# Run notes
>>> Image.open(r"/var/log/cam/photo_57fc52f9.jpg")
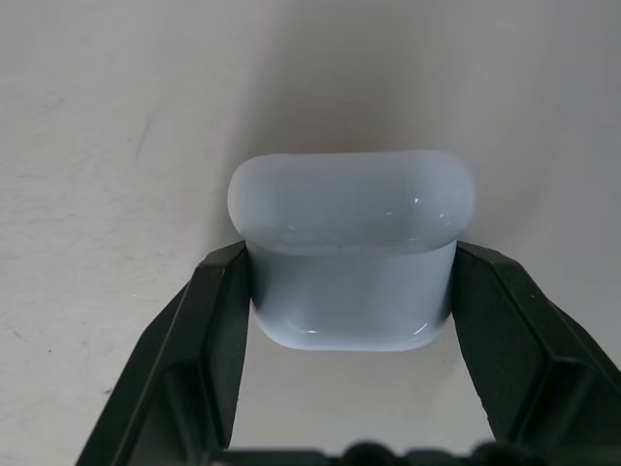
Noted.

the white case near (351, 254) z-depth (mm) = 81
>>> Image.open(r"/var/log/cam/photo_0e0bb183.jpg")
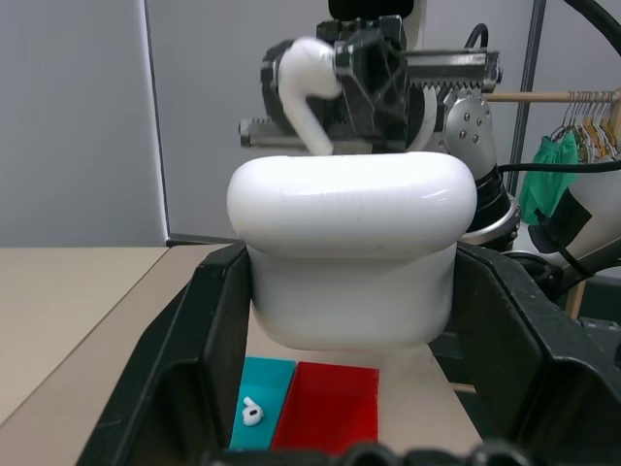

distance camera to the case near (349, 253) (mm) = 80
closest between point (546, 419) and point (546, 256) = point (546, 419)
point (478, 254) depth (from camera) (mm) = 83
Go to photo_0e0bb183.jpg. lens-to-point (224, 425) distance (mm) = 69
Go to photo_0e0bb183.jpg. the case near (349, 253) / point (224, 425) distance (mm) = 41
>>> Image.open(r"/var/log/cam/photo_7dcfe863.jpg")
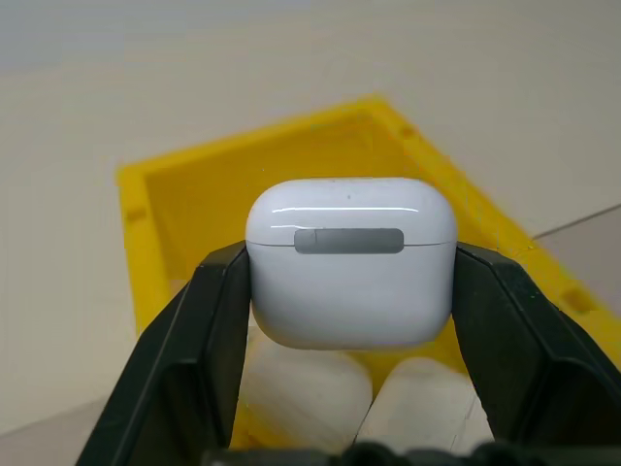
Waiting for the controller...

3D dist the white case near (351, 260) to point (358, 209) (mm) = 12
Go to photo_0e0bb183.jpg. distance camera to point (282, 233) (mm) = 77
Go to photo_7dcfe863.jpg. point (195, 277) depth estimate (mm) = 75
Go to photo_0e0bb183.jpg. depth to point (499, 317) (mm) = 70
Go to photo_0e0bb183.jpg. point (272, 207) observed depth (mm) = 76
